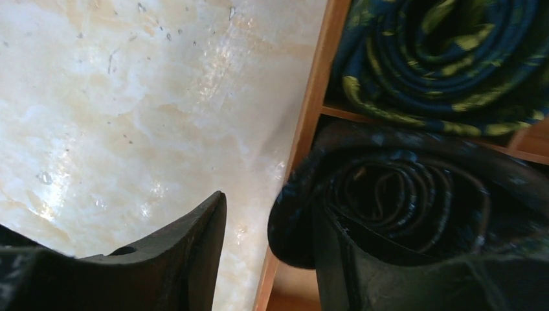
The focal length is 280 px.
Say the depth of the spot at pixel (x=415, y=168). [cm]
12.7 centimetres
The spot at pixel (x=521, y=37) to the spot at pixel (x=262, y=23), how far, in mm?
113 millimetres
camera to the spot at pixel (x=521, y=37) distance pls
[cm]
10.4 centimetres
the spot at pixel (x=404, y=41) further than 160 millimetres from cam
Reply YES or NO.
NO
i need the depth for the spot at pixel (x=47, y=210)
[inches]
8.8 inches
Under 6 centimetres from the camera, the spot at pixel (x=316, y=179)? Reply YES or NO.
NO
